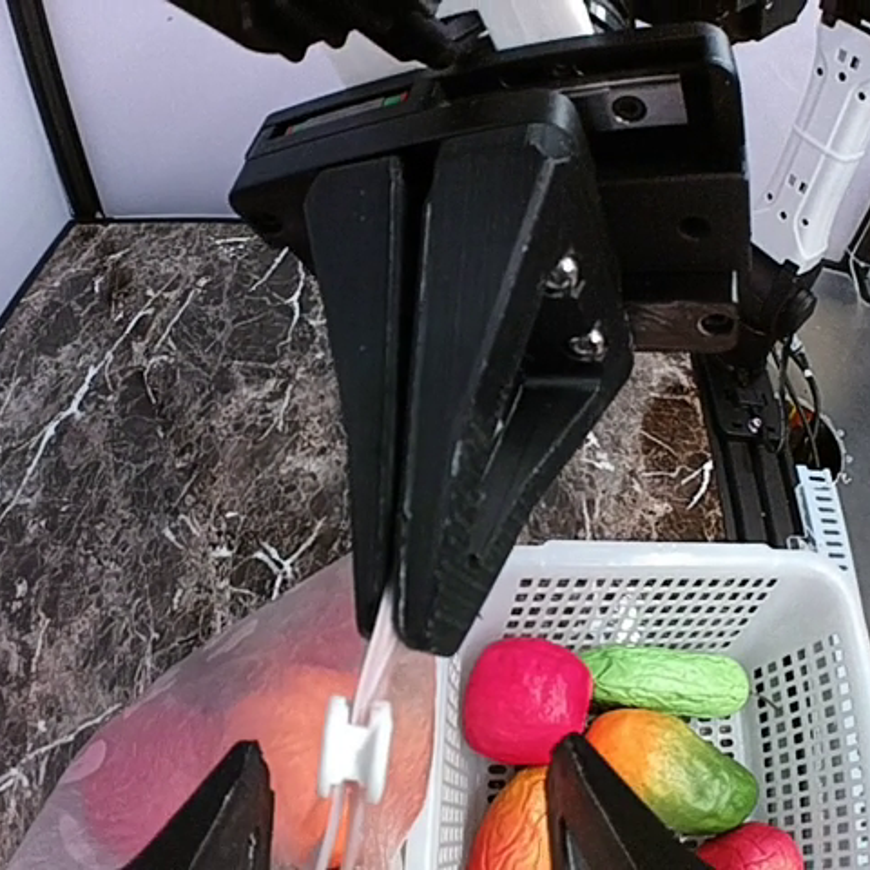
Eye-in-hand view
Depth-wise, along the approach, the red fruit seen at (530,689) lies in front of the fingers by 16 centimetres.
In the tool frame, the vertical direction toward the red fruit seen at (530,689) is down.
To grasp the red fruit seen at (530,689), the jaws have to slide right.
